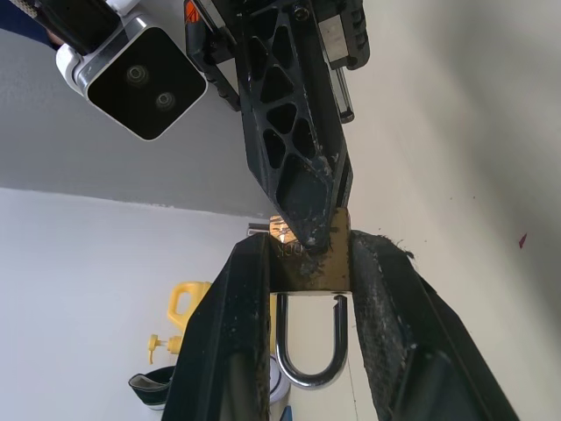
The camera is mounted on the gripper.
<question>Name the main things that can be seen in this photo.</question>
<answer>Black gripper, padlock, white-framed camera device, yellow container</answer>
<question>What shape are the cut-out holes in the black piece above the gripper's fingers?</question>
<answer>Mostly rounded triangles</answer>
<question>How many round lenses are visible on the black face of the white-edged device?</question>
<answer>Two</answer>
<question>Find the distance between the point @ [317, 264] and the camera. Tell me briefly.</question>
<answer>Roughly 3.7 in.</answer>
